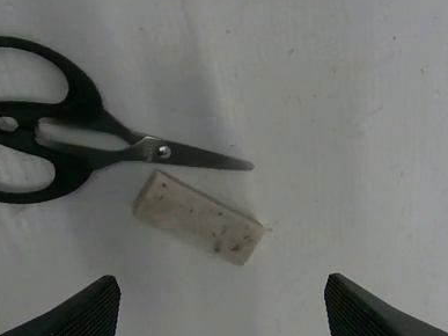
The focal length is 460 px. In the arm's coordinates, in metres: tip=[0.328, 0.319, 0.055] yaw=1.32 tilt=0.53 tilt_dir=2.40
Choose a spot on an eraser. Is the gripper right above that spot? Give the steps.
Eraser: at (198, 217)
Going straight down, the gripper lands at: (194, 221)
Gap right in the picture ≈ 0.002 m
Gap up in the picture ≈ 0.001 m
Picture right, in the arm's axes = (cos(yaw), sin(yaw)) = (cos(1.32), sin(1.32)) = (0.248, 0.969)
Picture up, in the arm's axes = (-sin(yaw), cos(yaw)) = (-0.969, 0.248)
Move = gap right * picture right + gap up * picture up = 0.002 * (0.248, 0.969) + 0.001 * (-0.969, 0.248) = (0.000, 0.002) m
Goal = tip + move = (0.328, 0.319) + (0.000, 0.002) = (0.328, 0.321) m
Length of the move = sqrt(0.000^2 + 0.002^2) = 0.002 m
Lined up (within 0.02 m)? 0.002 < 0.02, so yes
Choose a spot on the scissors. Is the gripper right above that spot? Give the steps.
Scissors: at (79, 129)
Going straight down, the gripper lands at: (194, 221)
Gap right in the picture ≈ -0.041 m
Gap up in the picture ≈ 0.039 m
Picture right, in the arm's axes = (cos(yaw), sin(yaw)) = (cos(1.32), sin(1.32)) = (0.248, 0.969)
Picture up, in the arm's axes = (-sin(yaw), cos(yaw)) = (-0.969, 0.248)
Move = gap right * picture right + gap up * picture up = -0.041 * (0.248, 0.969) + 0.039 * (-0.969, 0.248) = (-0.048, -0.030) m
Goal = tip + move = (0.328, 0.319) + (-0.048, -0.030) = (0.280, 0.289) m
Length of the move = sqrt((-0.048)^2 + (-0.030)^2) = 0.057 m
Lined up (within 0.02 m)? 0.057 >= 0.02, so no
